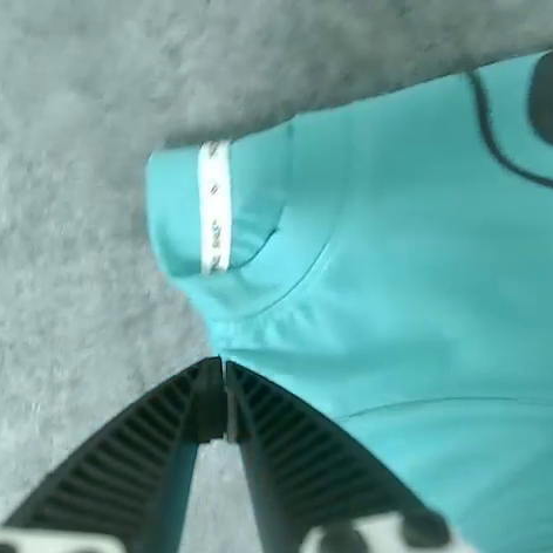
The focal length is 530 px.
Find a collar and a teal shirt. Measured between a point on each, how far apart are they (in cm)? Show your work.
Collar: at (231, 229), depth: about 19.1 cm
Teal shirt: at (443, 293), depth: about 19.5 cm
Offset across the image: about 8.1 cm
Depth offset = 19.5 - 19.1 = 0.4 cm
Distance = sqrt(offset across the image^2 + depth offset^2) = sqrt(8.1^2 + 0.4^2) = 8.1 cm
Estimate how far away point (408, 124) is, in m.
0.188
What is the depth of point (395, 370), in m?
0.197
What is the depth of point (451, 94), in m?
0.186
